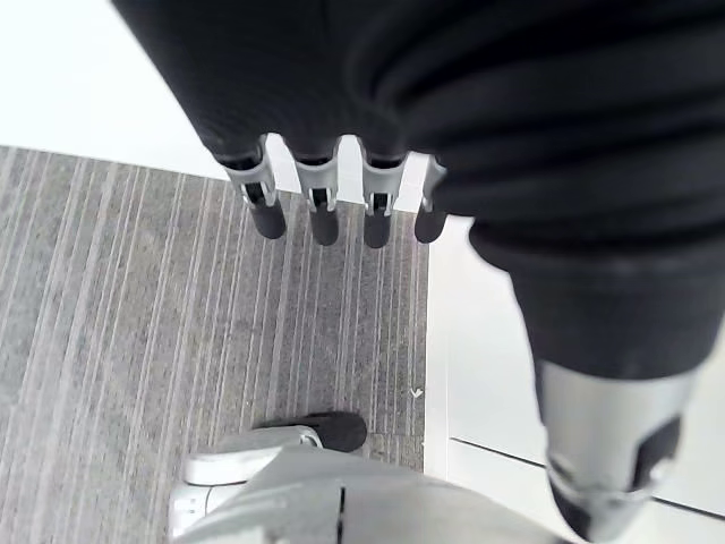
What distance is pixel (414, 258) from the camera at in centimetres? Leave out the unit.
66.6
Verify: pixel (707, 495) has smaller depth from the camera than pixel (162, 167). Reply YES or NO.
YES
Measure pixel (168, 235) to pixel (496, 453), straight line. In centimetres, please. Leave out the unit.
58.5
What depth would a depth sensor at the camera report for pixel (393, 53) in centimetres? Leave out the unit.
5.8
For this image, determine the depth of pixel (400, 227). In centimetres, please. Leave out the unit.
67.6
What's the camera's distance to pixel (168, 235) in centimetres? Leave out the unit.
57.7
